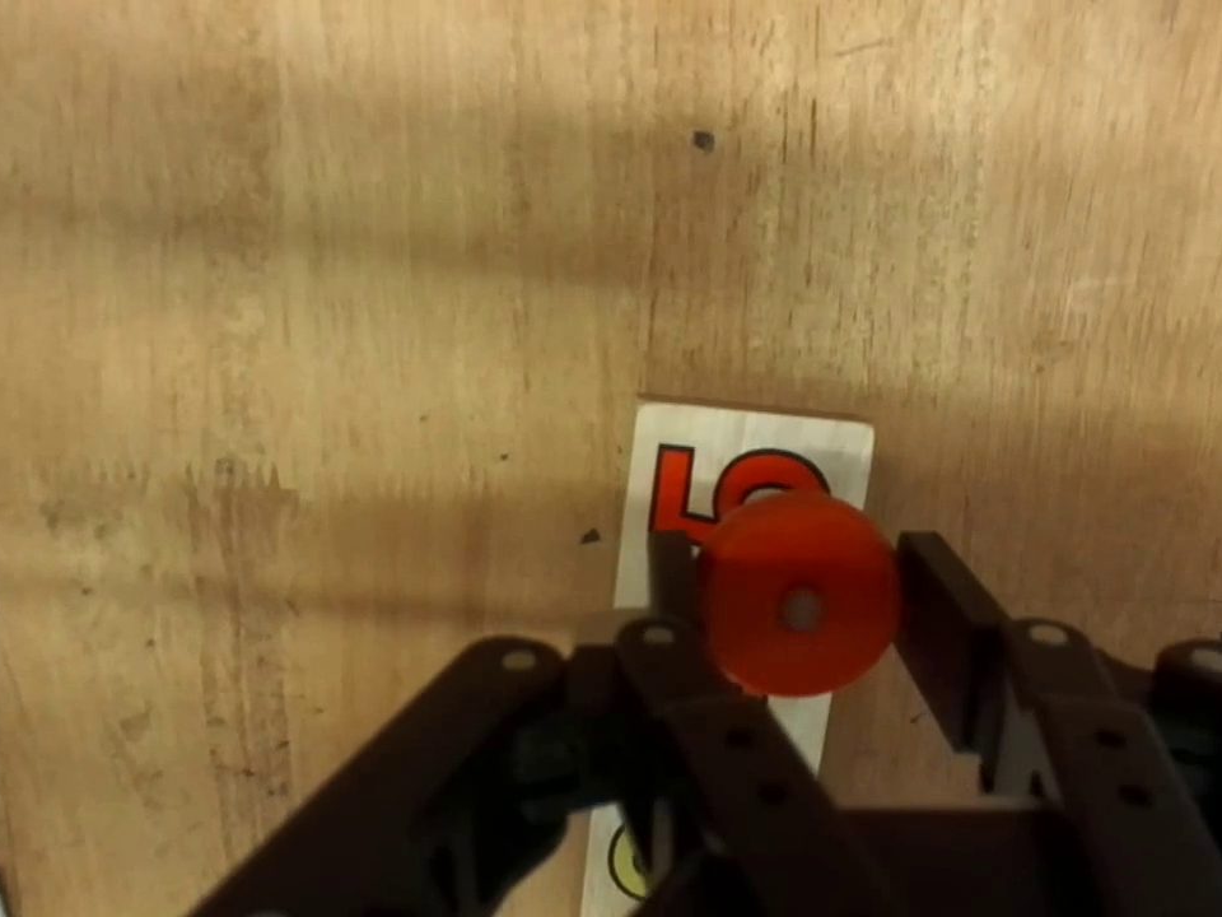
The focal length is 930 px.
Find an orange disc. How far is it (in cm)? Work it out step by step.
Position in the image: (797, 564)
Edge pixels: (783, 494), (814, 694)
Size in pixels = √((814 − 783)² + (694 − 494)²) = 202 px
Real size ≈ 3.7 cm
Distance = focal length × real size ÷ size in pixels = 930 × 3.7 ÷ 202 = 17.0 cm
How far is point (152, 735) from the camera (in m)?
0.23
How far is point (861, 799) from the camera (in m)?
0.24
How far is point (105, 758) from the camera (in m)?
0.23
